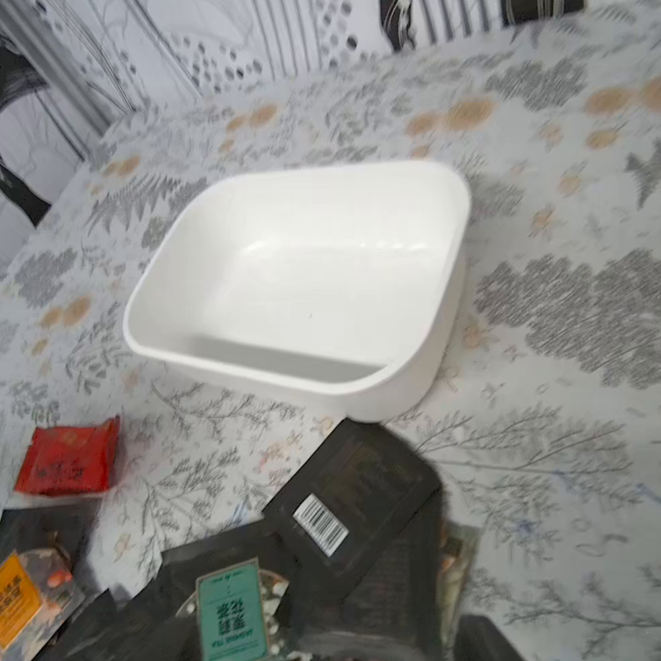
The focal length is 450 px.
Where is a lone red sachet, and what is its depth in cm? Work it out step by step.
Position in the image: (68, 457)
Edge pixels: (65, 426), (69, 496)
Apparent size = √((69 − 65)² + (496 − 426)²) = 70 px
Real size ≈ 5.8 cm
Distance from the camera = focal length × real size ÷ apparent size = 450 × 5.8 ÷ 70 = 37.3 cm
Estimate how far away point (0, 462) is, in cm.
43.8
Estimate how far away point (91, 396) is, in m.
0.428
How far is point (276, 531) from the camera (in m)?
0.280
